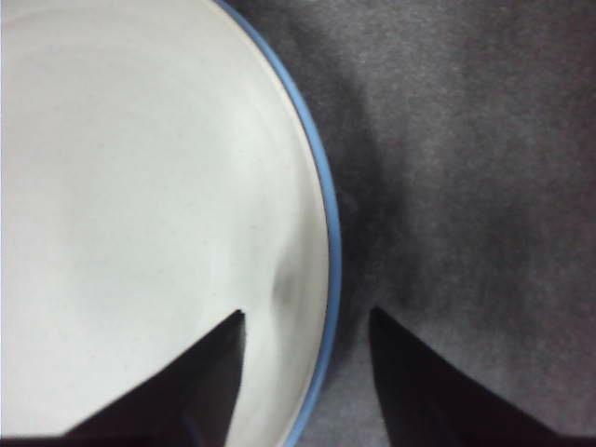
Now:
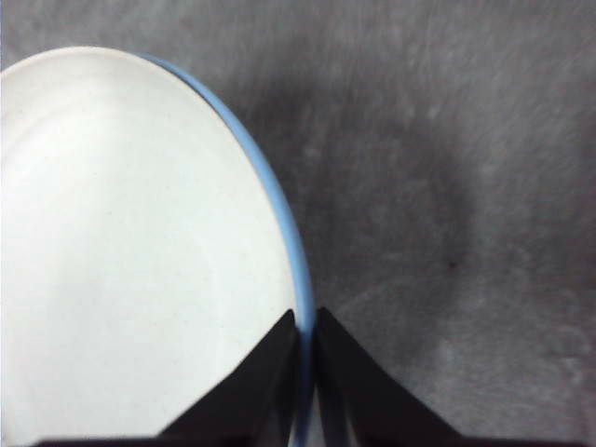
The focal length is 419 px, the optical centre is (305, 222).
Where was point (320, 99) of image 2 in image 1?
out of view
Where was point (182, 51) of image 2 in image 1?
out of view
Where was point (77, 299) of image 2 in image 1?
out of view
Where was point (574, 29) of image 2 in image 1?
out of view
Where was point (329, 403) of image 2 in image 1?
on the gripper
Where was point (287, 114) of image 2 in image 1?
out of view
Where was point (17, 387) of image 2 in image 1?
out of view
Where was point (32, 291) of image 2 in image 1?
out of view
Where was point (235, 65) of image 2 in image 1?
out of view
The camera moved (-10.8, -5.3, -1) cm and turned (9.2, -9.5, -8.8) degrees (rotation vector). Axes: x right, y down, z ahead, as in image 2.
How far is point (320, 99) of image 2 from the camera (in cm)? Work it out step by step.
Match in image 1: out of view, so can't triangulate
Depth ≈ 24.9 cm
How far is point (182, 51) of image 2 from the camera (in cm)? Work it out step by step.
Match in image 1: out of view, so can't triangulate
Depth ≈ 30.9 cm
